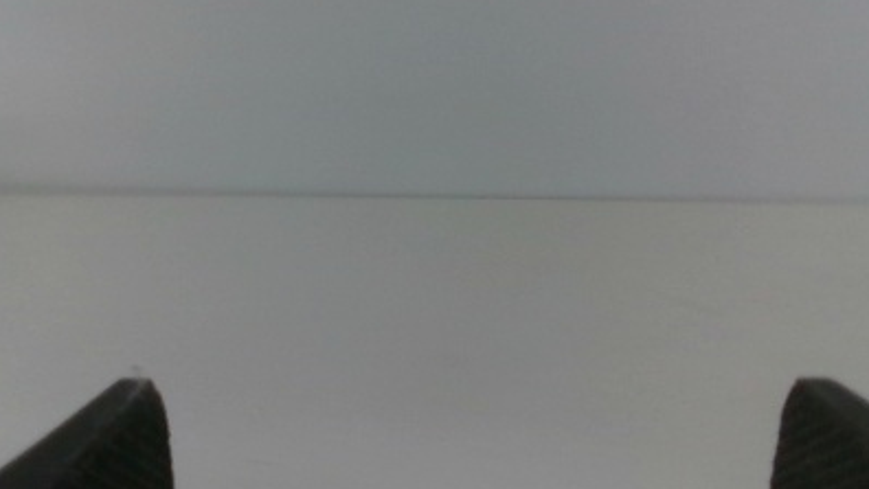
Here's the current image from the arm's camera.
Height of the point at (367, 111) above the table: 6.1cm
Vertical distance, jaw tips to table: 27.9cm
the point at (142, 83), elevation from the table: 8.1cm
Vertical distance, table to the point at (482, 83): 8.1cm
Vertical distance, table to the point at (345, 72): 8.9cm
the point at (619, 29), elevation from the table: 11.6cm
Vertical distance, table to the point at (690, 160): 2.7cm
